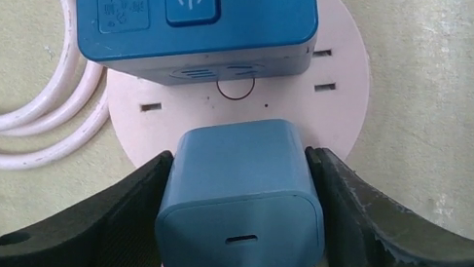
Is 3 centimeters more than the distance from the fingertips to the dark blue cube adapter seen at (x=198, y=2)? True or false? False.
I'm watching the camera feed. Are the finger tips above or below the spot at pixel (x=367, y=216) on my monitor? Above.
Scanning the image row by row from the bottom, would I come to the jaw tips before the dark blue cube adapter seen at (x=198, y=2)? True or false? True.
